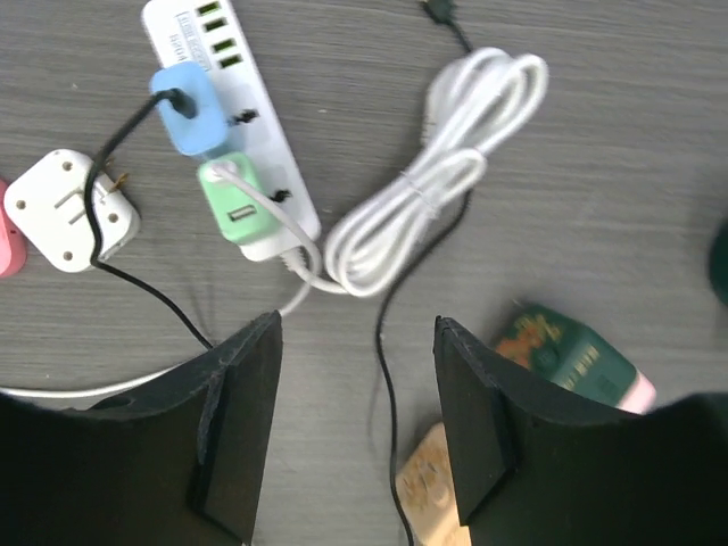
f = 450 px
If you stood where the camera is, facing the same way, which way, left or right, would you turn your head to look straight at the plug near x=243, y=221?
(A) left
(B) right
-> A
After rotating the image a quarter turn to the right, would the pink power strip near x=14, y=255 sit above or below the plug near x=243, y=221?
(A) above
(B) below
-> A
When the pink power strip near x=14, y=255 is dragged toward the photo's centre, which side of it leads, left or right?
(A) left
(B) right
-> B
